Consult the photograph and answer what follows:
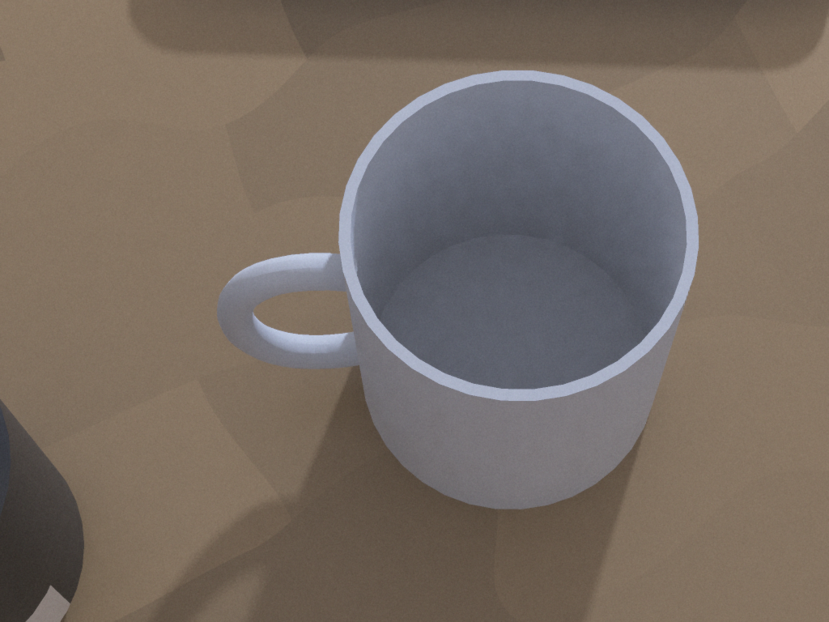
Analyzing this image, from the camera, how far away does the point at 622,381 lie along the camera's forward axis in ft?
1.437

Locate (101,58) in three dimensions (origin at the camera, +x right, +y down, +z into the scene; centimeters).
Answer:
(-10.4, -8.3, 58.4)

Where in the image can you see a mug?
[499,285]

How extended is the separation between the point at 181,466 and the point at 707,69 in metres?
0.213

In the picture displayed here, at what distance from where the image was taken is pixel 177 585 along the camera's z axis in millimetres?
521

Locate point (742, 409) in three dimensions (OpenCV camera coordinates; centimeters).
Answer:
(10.0, 3.0, 53.5)

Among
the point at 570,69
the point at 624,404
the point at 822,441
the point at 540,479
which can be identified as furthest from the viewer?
the point at 570,69

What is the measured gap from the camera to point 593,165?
49.1cm

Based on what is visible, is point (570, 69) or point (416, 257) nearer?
point (416, 257)

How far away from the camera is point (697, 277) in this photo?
0.551 metres

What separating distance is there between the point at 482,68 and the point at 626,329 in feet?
0.336

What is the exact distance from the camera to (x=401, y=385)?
452mm

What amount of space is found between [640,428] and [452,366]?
0.198 ft

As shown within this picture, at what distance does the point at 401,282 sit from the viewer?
1.798 ft

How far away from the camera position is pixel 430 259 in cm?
55.1

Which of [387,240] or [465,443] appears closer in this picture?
[465,443]

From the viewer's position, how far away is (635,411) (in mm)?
482

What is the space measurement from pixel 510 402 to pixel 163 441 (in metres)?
0.148
